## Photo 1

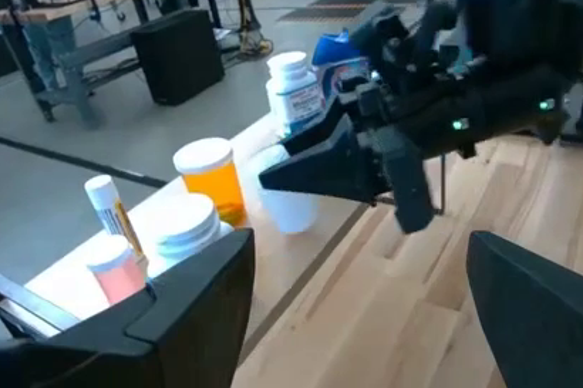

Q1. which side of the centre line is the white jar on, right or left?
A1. Left

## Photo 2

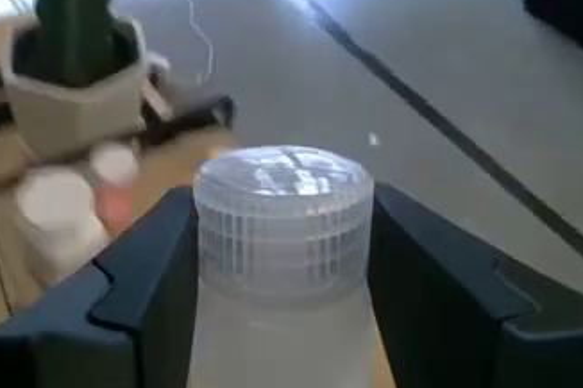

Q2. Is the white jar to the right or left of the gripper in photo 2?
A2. Left

